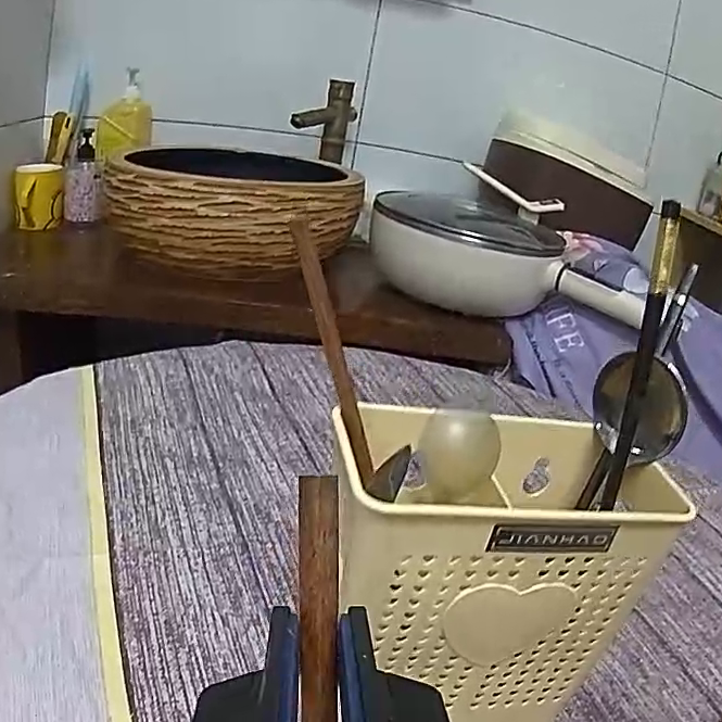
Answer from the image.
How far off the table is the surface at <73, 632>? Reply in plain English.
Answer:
It's 0.00 metres up.
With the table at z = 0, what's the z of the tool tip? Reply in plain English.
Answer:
I'd estimate 0.18 metres.
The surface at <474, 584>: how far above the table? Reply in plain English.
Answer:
Its height is 0.12 metres.
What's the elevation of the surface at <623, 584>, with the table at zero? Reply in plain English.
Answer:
Its height is 0.12 metres.
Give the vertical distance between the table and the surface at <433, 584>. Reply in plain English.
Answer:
Its height is 0.12 metres.
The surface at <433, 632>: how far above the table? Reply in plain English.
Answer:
It's 0.09 metres up.
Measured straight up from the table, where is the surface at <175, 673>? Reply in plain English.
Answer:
It's 0.00 metres up.
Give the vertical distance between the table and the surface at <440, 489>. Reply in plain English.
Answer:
Its height is 0.12 metres.
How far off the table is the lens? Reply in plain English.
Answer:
It's 0.27 metres up.
